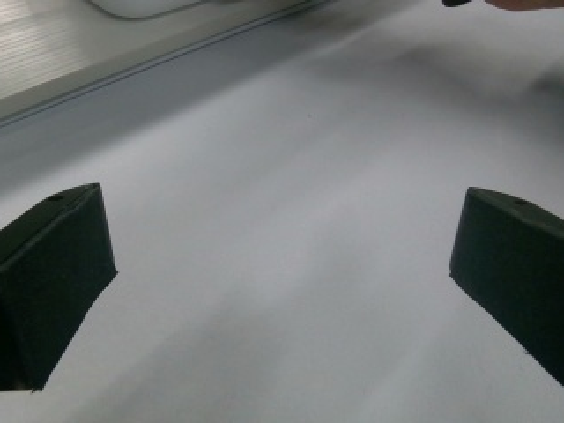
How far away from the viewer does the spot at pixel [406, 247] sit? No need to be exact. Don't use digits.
one hundred sixty-eight millimetres
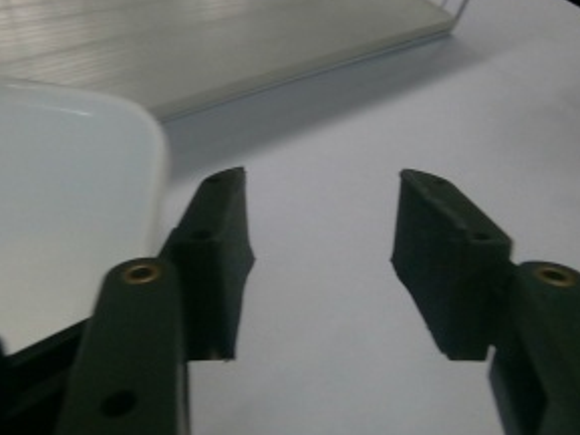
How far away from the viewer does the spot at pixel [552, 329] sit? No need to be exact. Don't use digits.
sixty-one millimetres
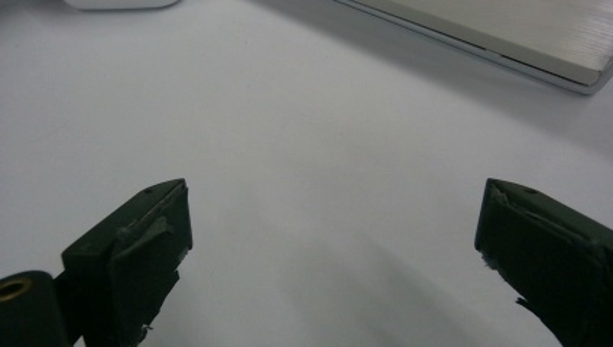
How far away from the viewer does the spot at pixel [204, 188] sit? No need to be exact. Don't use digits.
one hundred sixty-four millimetres
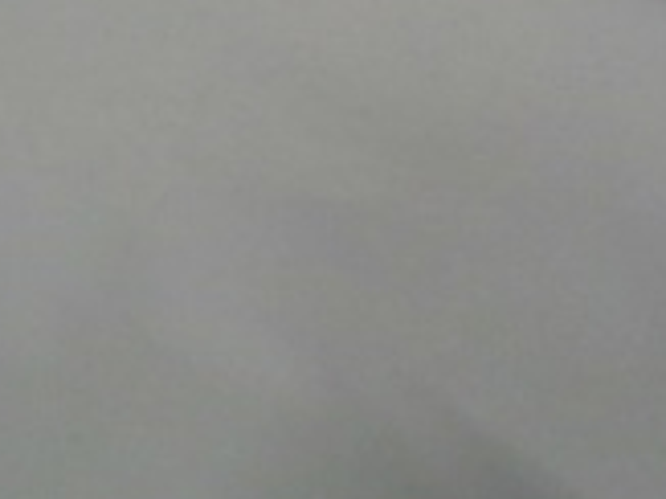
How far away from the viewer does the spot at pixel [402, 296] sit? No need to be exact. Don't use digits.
one hundred sixty millimetres
